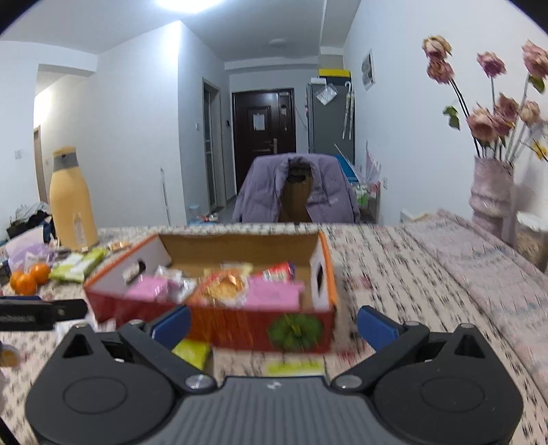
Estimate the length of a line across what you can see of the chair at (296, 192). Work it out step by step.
True span: about 13.9 cm
Endpoints: (282, 191), (310, 193)
Apparent span = sqrt((310 - 282)^2 + (193 - 191)^2) = 28 px
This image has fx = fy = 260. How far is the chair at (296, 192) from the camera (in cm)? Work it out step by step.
Depth = focal length * true span / apparent span = 260 * 13.9 / 28 = 129.1 cm
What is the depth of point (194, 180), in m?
3.069
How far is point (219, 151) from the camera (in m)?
3.968
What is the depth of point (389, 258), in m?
0.497
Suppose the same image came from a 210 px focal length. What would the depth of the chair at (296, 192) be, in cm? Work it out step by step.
Depth = focal length * true span / apparent span = 210 * 13.9 / 28 = 104.2 cm
